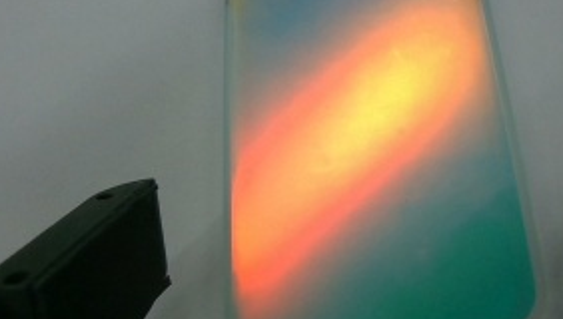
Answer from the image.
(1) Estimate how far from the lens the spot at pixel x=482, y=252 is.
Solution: 10.8 centimeters
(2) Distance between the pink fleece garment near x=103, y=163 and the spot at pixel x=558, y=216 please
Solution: not in this picture
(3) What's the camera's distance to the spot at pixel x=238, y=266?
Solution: 11.7 centimeters
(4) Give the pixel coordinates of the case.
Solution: x=380, y=142
